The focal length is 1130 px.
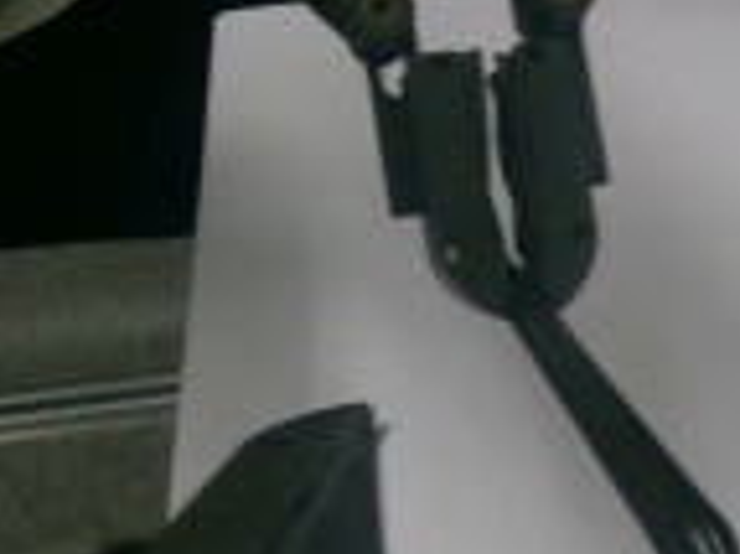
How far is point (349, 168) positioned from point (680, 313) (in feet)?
0.456

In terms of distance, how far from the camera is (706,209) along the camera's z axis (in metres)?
0.355

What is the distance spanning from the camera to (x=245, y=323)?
0.329m

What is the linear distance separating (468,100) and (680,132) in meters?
0.252

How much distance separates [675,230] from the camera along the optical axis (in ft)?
1.131

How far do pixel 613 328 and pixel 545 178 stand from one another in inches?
5.59

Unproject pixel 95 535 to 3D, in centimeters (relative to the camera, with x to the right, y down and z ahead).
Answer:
(-26.9, 26.5, 120.9)

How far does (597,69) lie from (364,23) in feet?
0.985

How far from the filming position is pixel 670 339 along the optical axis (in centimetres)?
29.8

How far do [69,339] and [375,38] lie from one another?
1.449m

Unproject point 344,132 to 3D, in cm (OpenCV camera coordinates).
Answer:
(-0.7, -5.1, 42.5)

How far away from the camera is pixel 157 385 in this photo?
1412 millimetres

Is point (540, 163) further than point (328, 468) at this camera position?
Yes

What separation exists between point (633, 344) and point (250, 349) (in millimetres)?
103

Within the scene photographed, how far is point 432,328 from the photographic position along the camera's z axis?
31.5 cm

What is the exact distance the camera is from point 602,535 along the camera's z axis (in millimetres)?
240

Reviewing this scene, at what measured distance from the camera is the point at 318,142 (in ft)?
1.381

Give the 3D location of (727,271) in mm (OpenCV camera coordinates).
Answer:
(105, -2, 323)

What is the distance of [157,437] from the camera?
132.8cm
